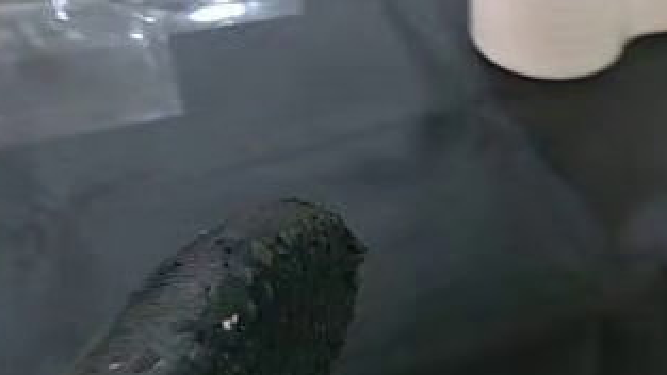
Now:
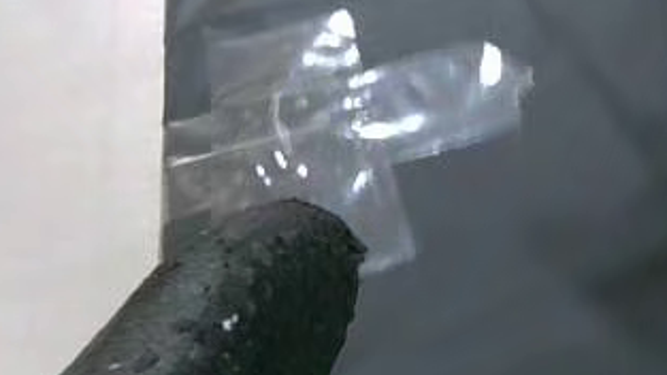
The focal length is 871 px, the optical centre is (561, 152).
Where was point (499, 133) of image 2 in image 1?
[278, 18]
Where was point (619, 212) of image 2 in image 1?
[380, 91]
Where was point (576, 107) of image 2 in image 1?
[354, 5]
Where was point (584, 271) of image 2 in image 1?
[341, 136]
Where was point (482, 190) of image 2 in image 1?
[255, 65]
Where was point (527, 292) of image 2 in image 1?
[285, 149]
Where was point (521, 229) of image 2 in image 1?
[287, 98]
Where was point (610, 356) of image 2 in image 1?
[354, 203]
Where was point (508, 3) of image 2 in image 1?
out of view
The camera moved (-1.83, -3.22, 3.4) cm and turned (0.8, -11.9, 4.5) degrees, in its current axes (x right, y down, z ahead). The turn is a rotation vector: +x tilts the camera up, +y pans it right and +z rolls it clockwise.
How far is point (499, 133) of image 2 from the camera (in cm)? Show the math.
Match in image 1: (278, 18)
Lens distortion: small
Corrected for the turn = (278, 18) rotated by (-0.8, 11.9, -4.5) degrees = (460, 51)
Disparity in y = 51 - 133 = -82 px
Pixels from centre = 51 - 152 = -101 px
Depth = (focal length * move down - pixels from centre * move ahead) / disparity = (871 * (-3.22) - (-101) * 3.4) / (-82) = (-2804.62 - (-343.4)) / (-82) = -2461.22 / (-82) = 30.0 cm
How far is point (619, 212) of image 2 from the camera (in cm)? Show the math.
Match in image 1: (380, 91)
Lens distortion: small
Corrected for the turn = (380, 91) rotated by (-0.8, 11.9, -4.5) degrees = (560, 111)
Disparity in y = 111 - 212 = -101 px
Pixels from centre = 111 - 152 = -41 px
Depth = (focal length * move down - pixels from centre * move ahead) / disparity = (871 * (-3.22) - (-41) * 3.4) / (-101) = (-2804.62 - (-139.4)) / (-101) = -2665.22 / (-101) = 26.4 cm
